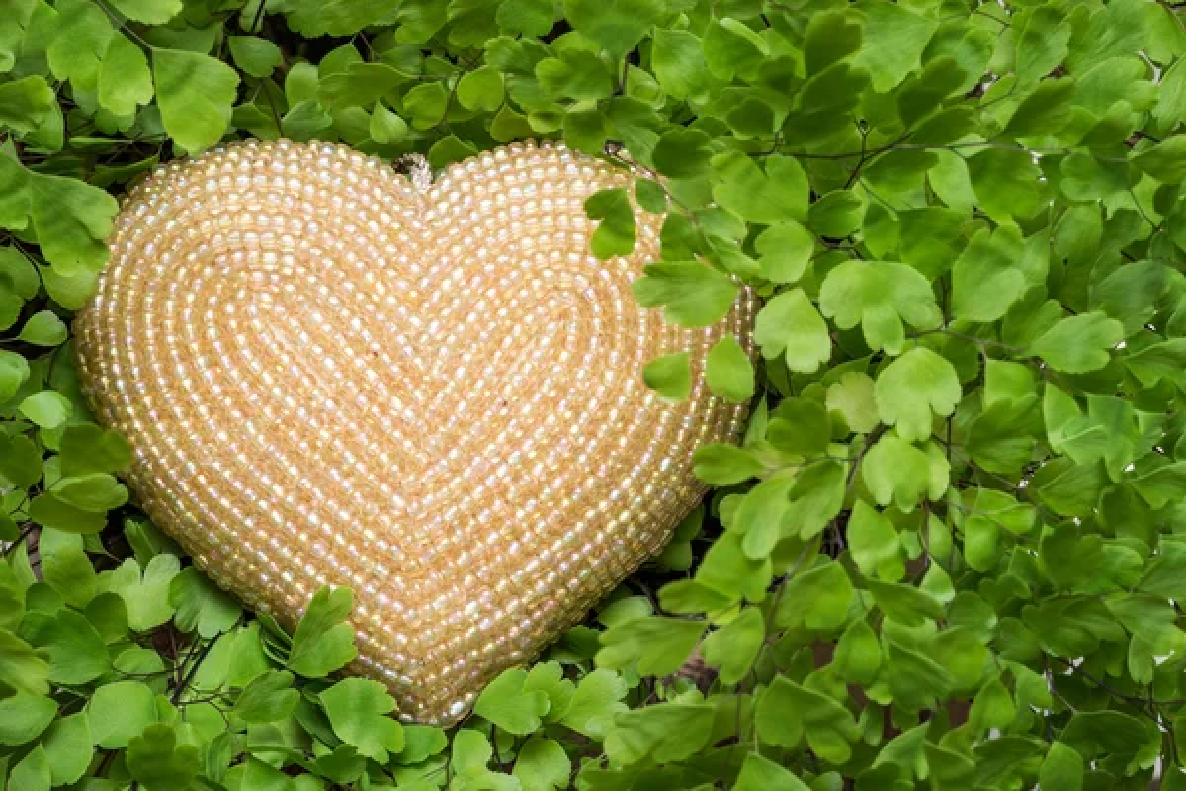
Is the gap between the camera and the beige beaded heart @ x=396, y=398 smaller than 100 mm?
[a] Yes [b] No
b
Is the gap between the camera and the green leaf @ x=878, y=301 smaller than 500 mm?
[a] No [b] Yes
b
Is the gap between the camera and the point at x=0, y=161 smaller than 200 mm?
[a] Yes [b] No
b
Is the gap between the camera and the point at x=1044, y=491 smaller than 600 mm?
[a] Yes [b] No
a
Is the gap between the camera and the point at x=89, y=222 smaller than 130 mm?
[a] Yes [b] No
b
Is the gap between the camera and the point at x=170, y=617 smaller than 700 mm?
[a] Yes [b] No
a
